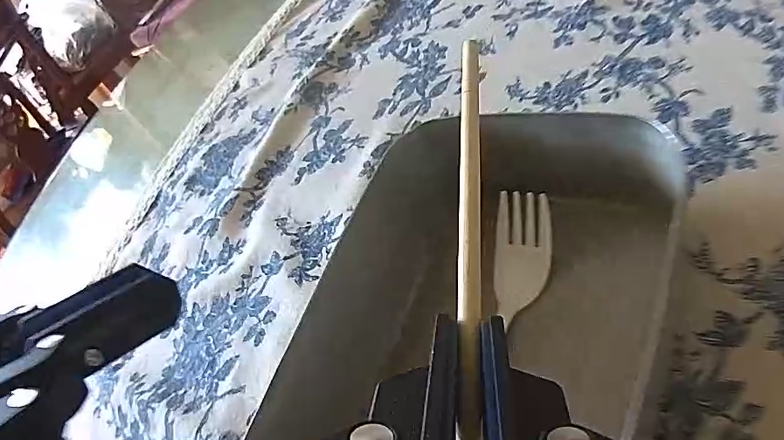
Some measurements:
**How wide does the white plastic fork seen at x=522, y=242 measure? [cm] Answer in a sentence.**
I'd put it at 2.4cm.

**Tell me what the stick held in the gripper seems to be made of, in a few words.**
Pale wood or bamboo

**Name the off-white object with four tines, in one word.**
Fork

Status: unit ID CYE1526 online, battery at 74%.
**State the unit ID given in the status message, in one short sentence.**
The unit ID is CYE1526.

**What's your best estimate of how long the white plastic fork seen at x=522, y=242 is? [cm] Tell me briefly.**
About 4.9cm, I think.

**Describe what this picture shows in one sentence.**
A black gripper holds a thin pale stick over a grey tray with a white fork in it, on a table covered by a blue-and-white floral cloth.

